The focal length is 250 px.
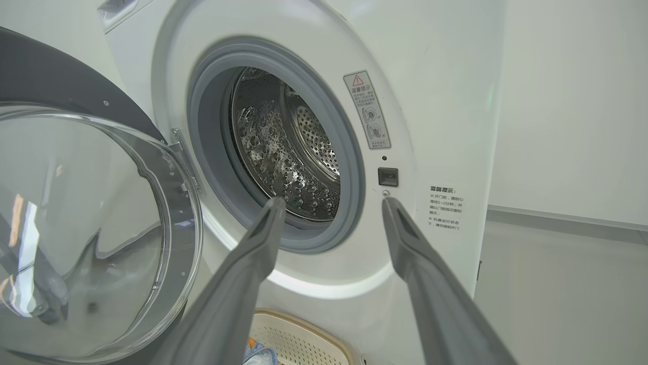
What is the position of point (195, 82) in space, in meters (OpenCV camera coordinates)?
(-0.177, -0.163, 0.343)

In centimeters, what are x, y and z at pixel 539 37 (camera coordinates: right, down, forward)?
(50.3, -37.9, 55.2)

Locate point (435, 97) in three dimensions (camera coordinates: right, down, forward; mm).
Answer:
(86, -79, 191)

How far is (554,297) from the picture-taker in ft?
1.897

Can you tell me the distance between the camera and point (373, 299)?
34.8 centimetres

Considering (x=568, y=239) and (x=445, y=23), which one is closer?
(x=445, y=23)

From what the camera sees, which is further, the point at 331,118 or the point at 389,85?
the point at 331,118

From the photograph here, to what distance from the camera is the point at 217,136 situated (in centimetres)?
45.1

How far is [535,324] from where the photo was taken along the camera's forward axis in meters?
0.533

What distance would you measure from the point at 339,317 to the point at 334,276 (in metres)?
0.079

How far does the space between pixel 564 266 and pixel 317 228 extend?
72.3cm

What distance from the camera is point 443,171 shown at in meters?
0.215

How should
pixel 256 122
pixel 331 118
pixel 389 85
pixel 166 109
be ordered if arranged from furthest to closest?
1. pixel 256 122
2. pixel 166 109
3. pixel 331 118
4. pixel 389 85

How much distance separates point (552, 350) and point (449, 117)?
59.8cm

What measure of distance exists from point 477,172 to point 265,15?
0.798 feet

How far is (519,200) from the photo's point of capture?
2.479 feet

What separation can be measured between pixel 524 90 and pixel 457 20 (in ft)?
2.119

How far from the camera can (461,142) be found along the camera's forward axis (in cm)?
19.6

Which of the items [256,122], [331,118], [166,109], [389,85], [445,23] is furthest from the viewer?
[256,122]

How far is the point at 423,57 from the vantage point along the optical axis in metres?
0.182

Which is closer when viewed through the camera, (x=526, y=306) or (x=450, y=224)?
(x=450, y=224)

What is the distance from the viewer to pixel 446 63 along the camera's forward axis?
176mm

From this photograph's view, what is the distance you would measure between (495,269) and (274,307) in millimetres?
607
